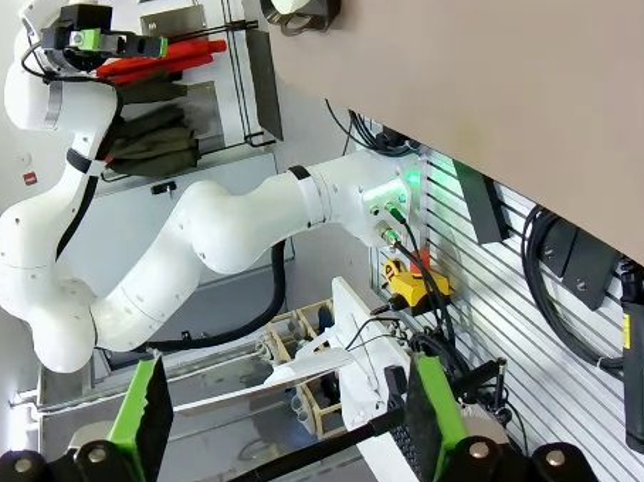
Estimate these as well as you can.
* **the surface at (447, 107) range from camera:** 0.50 meters
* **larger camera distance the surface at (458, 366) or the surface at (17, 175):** The surface at (17, 175)
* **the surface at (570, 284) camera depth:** 0.58 meters
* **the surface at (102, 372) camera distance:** 4.23 meters
